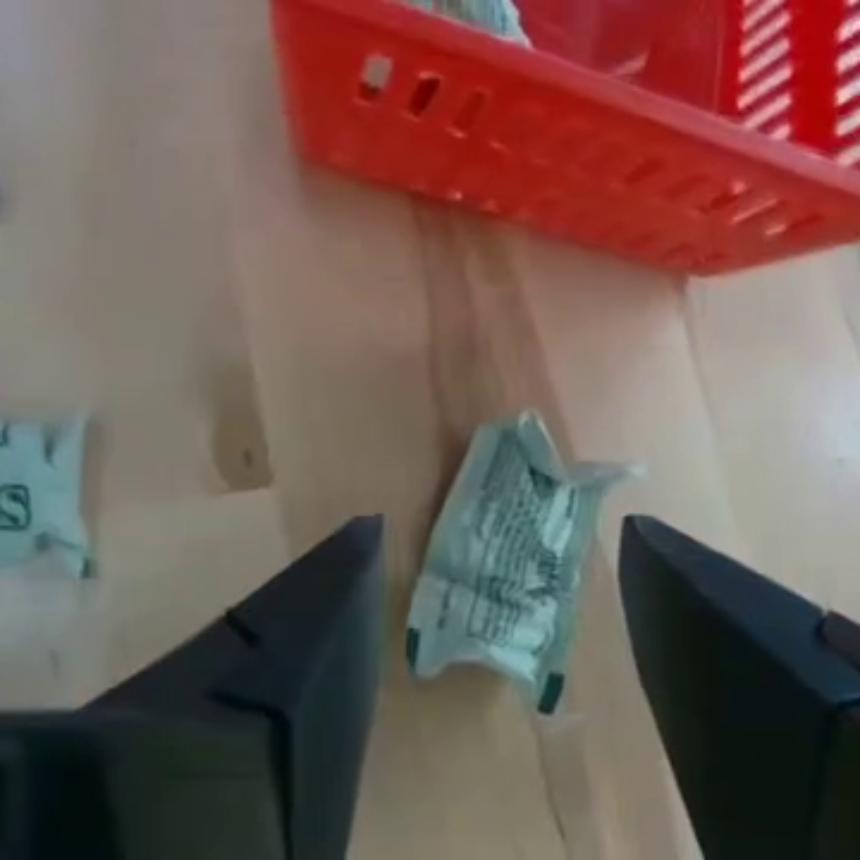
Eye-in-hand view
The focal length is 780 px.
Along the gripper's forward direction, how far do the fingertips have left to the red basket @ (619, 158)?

24mm.

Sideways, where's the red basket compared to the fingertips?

Right by 15mm.

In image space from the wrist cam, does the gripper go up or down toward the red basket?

Up.

